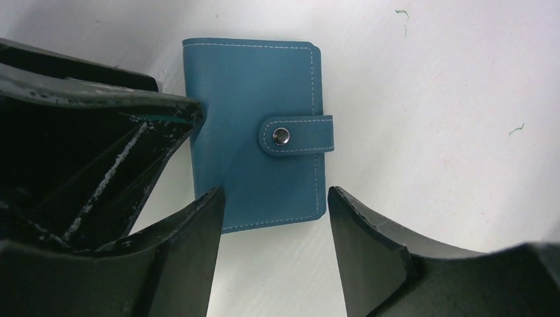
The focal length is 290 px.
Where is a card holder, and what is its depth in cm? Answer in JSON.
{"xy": [253, 172], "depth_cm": 15.8}
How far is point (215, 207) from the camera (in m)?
0.126
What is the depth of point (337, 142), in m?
0.186
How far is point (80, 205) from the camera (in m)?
0.090
